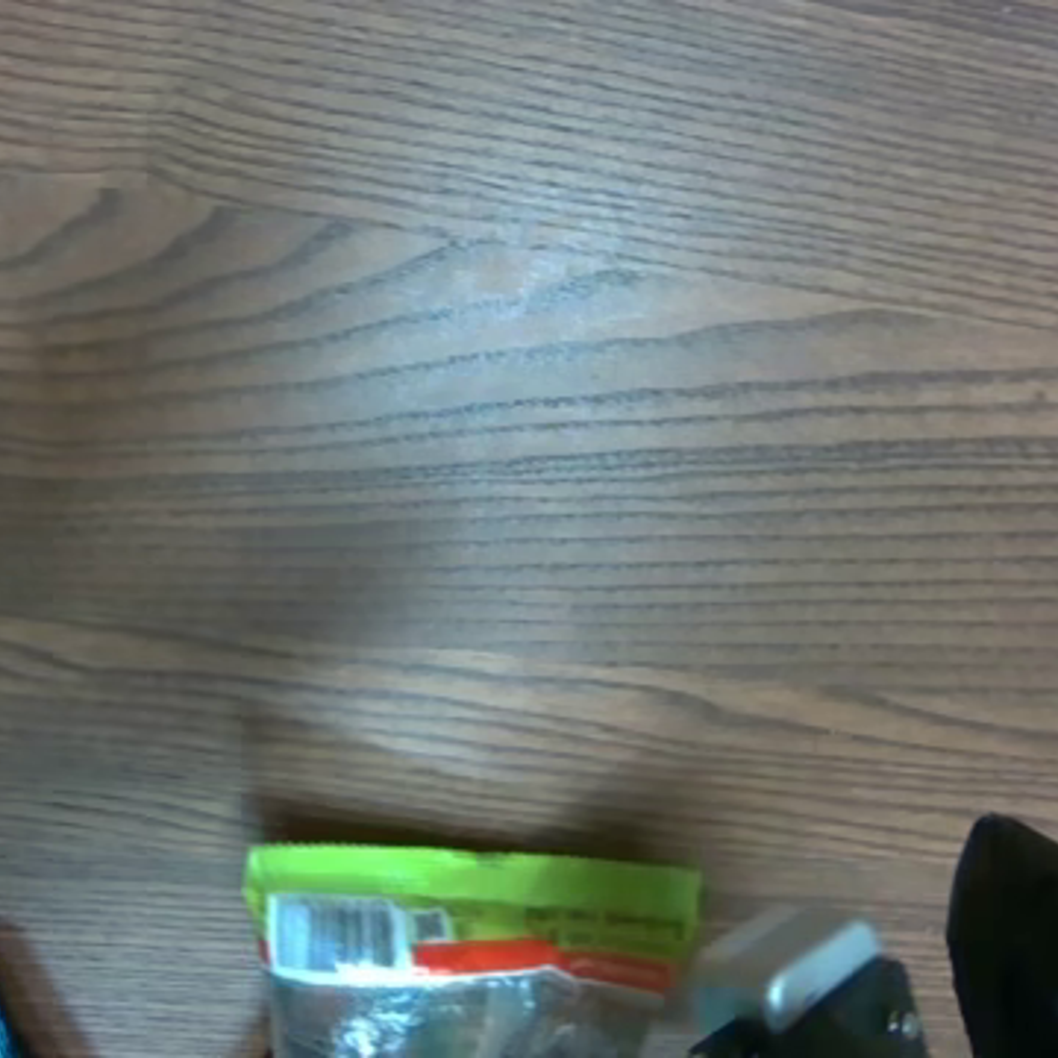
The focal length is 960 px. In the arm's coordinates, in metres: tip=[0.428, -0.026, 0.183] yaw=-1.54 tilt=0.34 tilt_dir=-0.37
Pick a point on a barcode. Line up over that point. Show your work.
Barcode: pixel (333, 936)
Spot straight below the gripper: (342, 556)
Error right in the image: about -0.003 m
Error up in the image: about -0.112 m
Image right, in the arm's axes = (cos(yaw), sin(yaw)) = (cos(-1.54), sin(-1.54)) = (0.031, -1.000)
Image up, in the arm's axes = (-sin(yaw), cos(yaw)) = (1.000, 0.031)
Move = error right * image right + error up * image up = -0.003 * (0.031, -1.000) + (-0.112) * (1.000, 0.031) = (-0.112, 0.000) m
Target = tip + move = (0.428, -0.026) + (-0.112, 0.000) = (0.316, -0.026) m
Distance to move = sqrt((-0.112)^2 + 0.000^2) = 0.112 m
Lined up already (within 0.02 m)? 0.112 >= 0.02, so no
